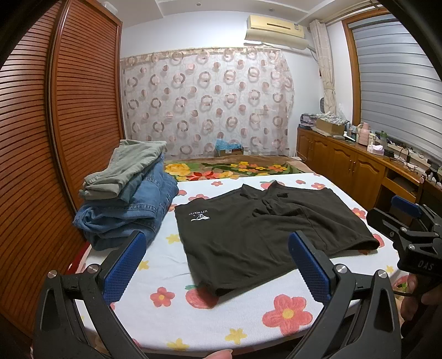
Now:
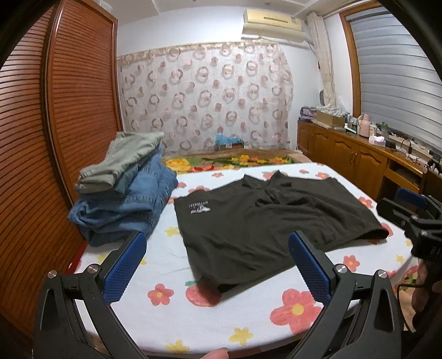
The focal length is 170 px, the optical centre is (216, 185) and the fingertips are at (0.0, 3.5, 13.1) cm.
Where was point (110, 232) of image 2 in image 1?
[113, 237]
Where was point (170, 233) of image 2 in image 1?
[171, 240]
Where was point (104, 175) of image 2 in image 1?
[109, 184]
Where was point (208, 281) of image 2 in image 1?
[207, 286]
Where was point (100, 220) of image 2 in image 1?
[105, 226]
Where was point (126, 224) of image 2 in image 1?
[129, 230]
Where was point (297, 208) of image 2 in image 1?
[292, 218]
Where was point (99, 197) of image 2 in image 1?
[104, 204]
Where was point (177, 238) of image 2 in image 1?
[178, 245]
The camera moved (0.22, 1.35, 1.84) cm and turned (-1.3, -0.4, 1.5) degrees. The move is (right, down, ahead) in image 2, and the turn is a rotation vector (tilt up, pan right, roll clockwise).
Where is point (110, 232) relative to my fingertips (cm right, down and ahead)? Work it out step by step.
Match in image 1: (113, 237)
Lens distortion: too large to triangulate
Depth by eye: about 25.2 cm
Right of the camera: about -19.0 cm
Down from the camera: about 8.3 cm
From the fingertips = (right, down, depth) - fingertips = (-19.0, 8.3, 25.2) - (0.0, 3.5, 13.1) = (-19.0, 4.8, 12.1) cm
Would the fingertips close on that exact spot? no
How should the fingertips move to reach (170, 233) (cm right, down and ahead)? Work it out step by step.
Match in image 1: (171, 240)
Lens distortion: small
With the camera's turn undone = (171, 240) rotated by (1.3, 0.4, -1.5) degrees = (174, 237)
Disparity in x = 174 - 170 = 4 px, too small to triangulate
Depth by eye: about 29.4 cm
Right of the camera: about -8.5 cm
Down from the camera: about 8.8 cm
From the fingertips = (right, down, depth) - fingertips = (-8.5, 8.8, 29.4) - (0.0, 3.5, 13.1) = (-8.5, 5.3, 16.3) cm
Would the fingertips close on that exact spot? no
